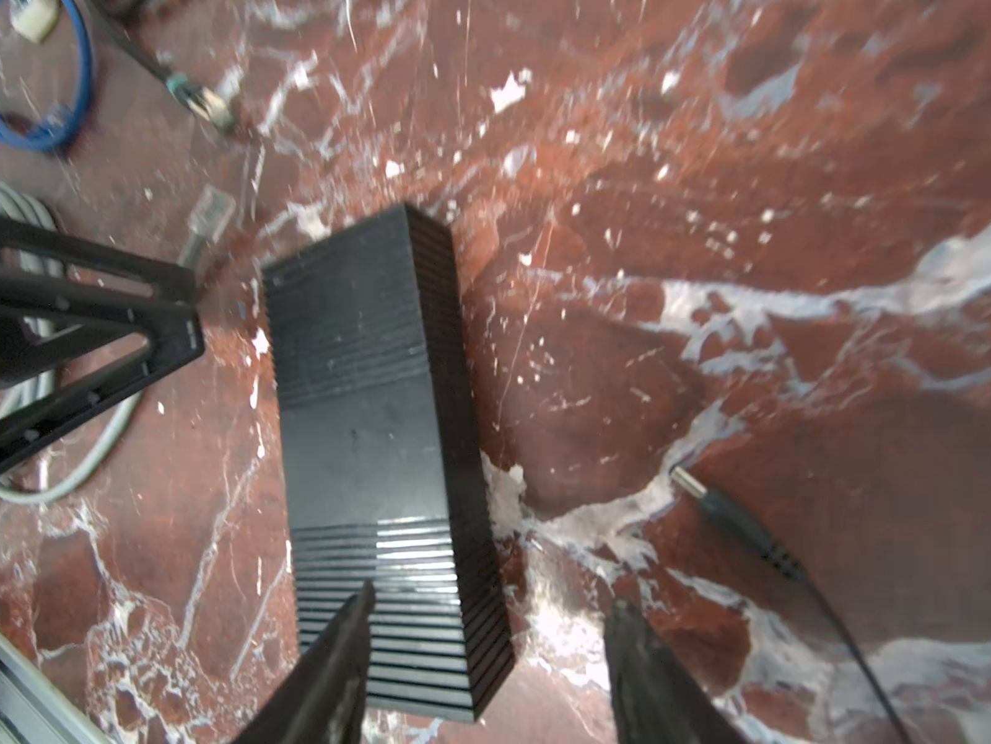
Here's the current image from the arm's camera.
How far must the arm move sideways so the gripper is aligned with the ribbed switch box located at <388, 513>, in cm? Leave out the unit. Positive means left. 2.7
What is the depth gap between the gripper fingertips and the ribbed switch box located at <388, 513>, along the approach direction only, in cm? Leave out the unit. 3.5
